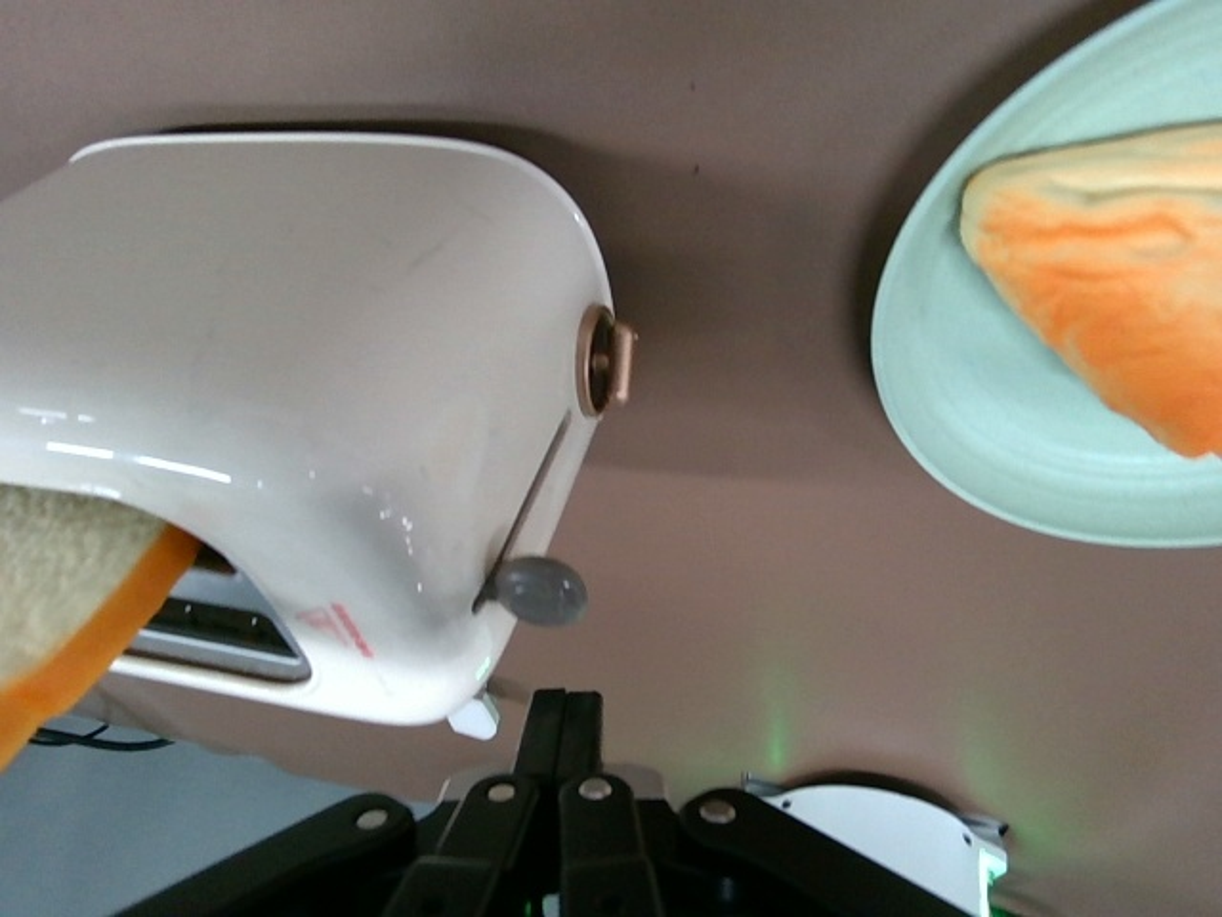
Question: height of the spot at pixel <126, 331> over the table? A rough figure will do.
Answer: 127 millimeters

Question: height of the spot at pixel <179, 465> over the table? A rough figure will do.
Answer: 157 millimeters

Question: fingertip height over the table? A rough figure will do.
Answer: 174 millimeters

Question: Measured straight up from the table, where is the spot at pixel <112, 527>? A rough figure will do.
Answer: 157 millimeters

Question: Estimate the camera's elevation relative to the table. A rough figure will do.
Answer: 242 millimeters

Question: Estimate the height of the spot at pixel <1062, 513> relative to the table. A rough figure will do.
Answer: 20 millimeters

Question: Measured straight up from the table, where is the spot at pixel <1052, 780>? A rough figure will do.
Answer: 0 millimeters

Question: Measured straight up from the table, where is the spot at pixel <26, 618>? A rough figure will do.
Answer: 182 millimeters

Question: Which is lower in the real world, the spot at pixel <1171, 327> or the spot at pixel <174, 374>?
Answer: the spot at pixel <1171, 327>

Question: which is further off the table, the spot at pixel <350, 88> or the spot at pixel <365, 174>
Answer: the spot at pixel <365, 174>

